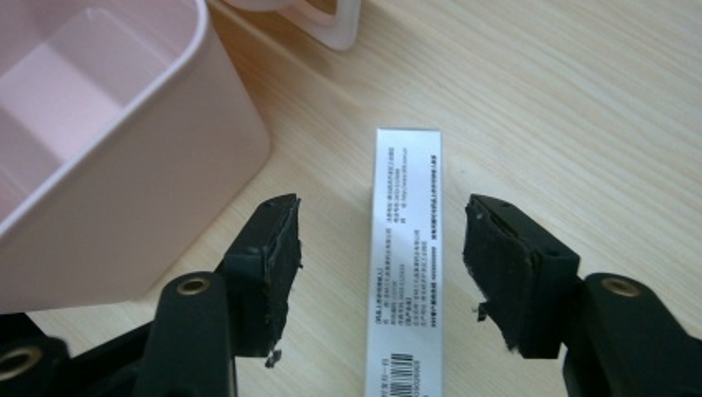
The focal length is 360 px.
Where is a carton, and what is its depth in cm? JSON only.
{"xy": [406, 265], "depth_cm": 14.3}
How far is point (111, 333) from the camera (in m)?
0.225
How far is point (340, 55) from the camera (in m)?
0.273
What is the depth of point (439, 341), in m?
0.135
